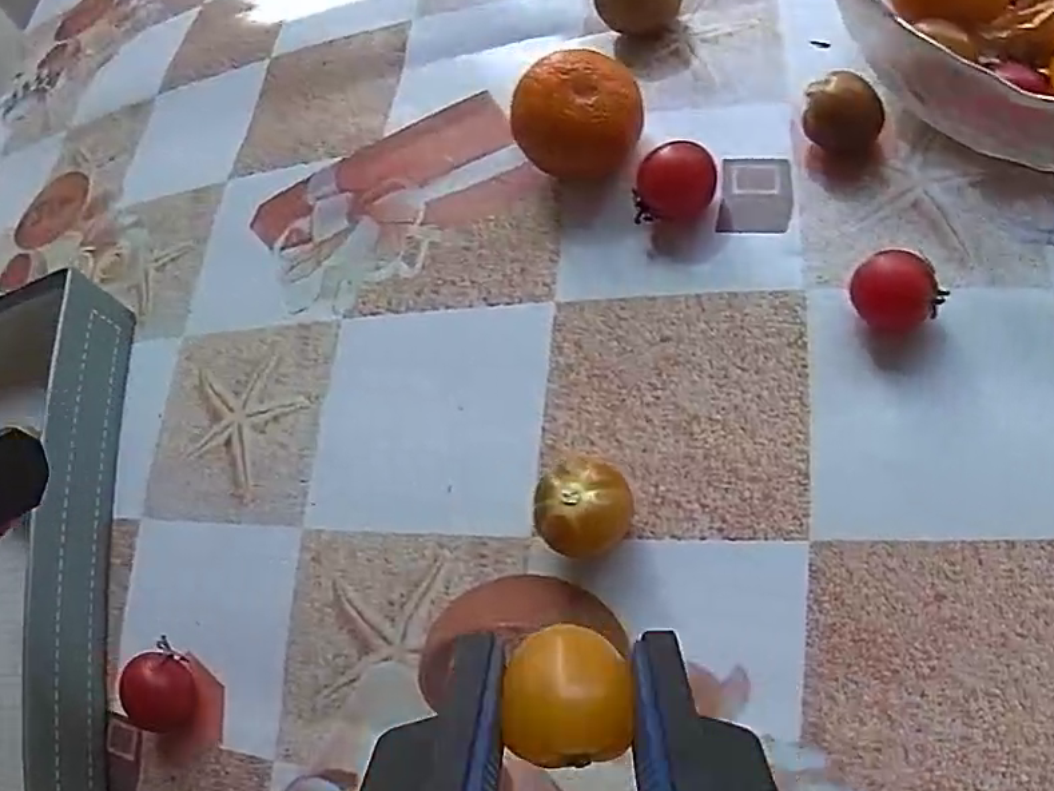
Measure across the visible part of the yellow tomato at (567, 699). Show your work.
Real size: about 2.1 cm
Opposite edges: (567, 624), (567, 764)
Size in the image = 764 - 624 = 140 px
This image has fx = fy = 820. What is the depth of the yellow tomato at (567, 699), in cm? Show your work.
Distance = focal length * real size / size in the image = 820 * 2.1 / 140 = 12.3 cm
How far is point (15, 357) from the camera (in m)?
0.268
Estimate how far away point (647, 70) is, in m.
0.234
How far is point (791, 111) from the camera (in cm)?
21.4
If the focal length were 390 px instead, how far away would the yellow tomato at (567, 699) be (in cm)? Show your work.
Distance = focal length * real size / size in the image = 390 * 2.1 / 140 = 5.8 cm
